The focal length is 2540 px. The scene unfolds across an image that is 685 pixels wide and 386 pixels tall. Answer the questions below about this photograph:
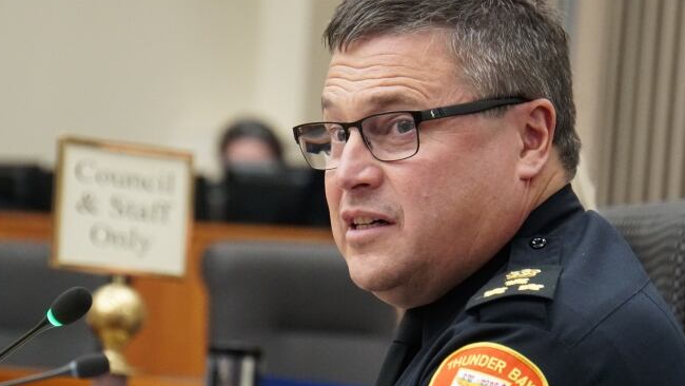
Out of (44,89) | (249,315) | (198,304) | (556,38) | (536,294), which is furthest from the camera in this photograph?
(44,89)

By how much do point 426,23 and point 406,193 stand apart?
0.19 m

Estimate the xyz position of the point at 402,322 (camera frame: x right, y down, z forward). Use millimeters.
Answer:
(71, 153, 3026)

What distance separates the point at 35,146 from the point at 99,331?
27.1 feet

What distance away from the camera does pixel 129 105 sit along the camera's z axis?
43.1 ft

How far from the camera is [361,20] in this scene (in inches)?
113

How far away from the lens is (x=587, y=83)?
4.24 meters

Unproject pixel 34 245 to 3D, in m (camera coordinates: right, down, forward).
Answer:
(-0.73, 0.12, 6.01)

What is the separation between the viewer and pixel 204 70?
1357cm

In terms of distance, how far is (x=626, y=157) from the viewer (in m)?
4.26

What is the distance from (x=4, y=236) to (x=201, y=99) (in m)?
6.45

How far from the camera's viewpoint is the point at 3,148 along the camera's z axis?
1255 centimetres

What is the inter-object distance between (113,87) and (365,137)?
10.3m

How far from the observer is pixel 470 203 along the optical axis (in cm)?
273

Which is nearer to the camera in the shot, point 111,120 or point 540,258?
point 540,258

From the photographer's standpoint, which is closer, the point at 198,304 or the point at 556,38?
the point at 556,38

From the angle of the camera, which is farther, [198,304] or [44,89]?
[44,89]

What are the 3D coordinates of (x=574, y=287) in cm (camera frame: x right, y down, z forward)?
(22, 9, 246)

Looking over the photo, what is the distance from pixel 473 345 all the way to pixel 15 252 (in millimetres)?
3748

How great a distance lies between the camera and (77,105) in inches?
507

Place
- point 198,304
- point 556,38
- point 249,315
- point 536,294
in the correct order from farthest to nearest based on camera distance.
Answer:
point 198,304 → point 249,315 → point 556,38 → point 536,294

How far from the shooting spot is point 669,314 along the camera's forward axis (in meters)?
2.56

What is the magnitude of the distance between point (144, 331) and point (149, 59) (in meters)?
6.53
